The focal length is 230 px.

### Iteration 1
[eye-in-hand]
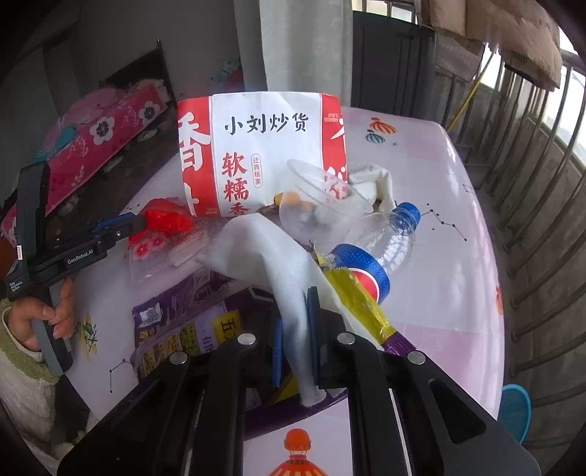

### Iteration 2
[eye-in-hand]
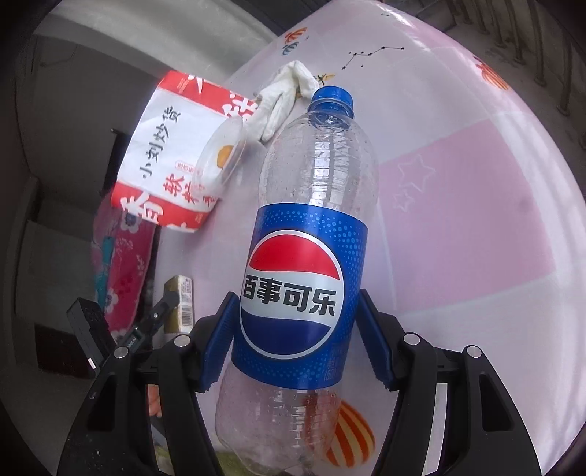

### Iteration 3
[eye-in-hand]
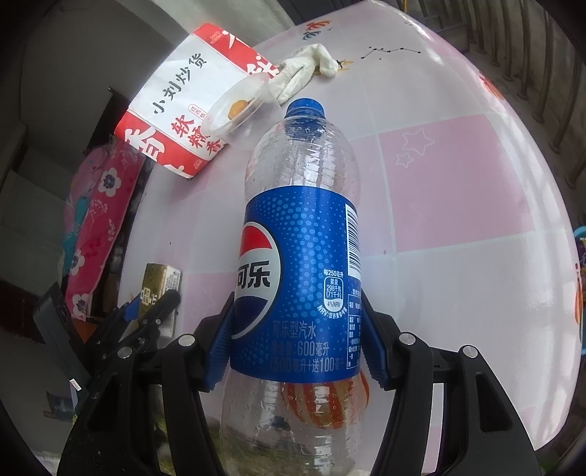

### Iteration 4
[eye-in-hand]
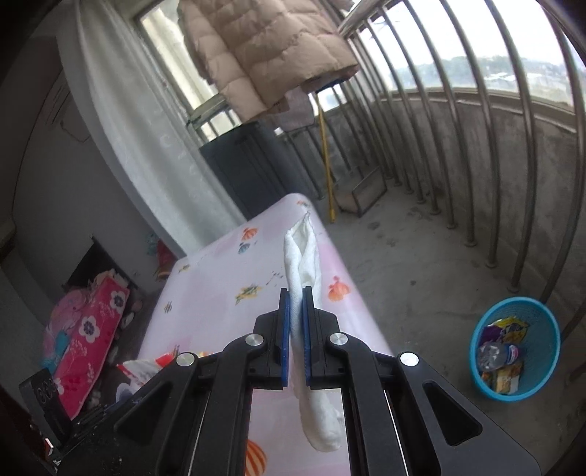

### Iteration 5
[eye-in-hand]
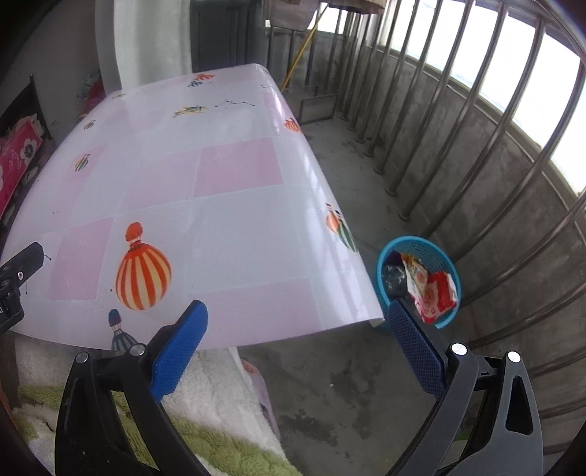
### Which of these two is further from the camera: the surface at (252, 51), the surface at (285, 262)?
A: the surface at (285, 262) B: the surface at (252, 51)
B

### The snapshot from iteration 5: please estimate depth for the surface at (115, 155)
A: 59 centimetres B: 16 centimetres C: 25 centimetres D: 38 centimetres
C

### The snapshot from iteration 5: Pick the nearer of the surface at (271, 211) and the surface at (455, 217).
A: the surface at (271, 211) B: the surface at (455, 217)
A

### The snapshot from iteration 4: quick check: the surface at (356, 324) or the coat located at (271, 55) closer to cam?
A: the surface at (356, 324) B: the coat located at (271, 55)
A

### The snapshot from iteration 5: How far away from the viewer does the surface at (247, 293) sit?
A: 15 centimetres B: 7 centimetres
A

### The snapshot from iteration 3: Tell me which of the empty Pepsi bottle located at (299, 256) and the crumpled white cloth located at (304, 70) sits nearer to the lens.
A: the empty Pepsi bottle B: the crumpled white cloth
A

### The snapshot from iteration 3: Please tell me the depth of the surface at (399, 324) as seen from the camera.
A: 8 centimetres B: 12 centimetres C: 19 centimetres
B

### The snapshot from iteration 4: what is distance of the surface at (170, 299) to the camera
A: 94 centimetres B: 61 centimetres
B

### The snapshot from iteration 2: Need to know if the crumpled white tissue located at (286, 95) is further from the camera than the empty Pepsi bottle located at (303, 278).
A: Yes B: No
A

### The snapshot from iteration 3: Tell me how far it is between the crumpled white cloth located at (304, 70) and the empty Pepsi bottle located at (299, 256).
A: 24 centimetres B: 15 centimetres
A

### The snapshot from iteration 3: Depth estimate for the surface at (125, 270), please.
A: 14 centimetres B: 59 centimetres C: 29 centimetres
C

